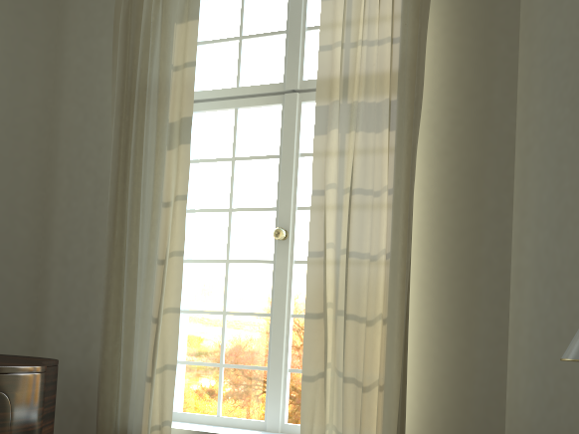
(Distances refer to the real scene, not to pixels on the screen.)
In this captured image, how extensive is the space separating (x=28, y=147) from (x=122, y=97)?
794 millimetres

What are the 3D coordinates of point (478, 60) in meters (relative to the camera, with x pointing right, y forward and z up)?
(0.85, 4.16, 0.71)

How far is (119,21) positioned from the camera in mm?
4875

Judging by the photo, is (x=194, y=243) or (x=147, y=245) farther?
(x=194, y=243)

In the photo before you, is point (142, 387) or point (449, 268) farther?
point (142, 387)

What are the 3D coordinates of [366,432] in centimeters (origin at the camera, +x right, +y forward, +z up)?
(34, 387, -95)

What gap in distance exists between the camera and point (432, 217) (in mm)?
4133

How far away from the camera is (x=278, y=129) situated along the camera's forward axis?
16.1 feet

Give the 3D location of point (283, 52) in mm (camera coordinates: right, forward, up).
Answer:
(-40, 4973, 908)

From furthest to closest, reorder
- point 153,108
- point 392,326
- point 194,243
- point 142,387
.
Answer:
1. point 194,243
2. point 153,108
3. point 142,387
4. point 392,326

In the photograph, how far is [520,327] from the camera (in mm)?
3826

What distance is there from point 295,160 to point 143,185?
0.83m

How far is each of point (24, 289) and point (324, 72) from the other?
2.17m

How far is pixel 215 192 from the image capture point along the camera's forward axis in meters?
5.02

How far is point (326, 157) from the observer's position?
425cm

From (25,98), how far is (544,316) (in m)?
3.20

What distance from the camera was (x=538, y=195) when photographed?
3818mm

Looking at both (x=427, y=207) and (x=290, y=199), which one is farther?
(x=290, y=199)

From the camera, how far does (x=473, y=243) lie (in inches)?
159

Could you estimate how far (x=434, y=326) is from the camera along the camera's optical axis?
405cm

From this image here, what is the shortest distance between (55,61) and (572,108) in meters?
3.03

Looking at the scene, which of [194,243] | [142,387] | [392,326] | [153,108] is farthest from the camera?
[194,243]

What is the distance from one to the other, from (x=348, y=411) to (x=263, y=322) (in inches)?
37.2
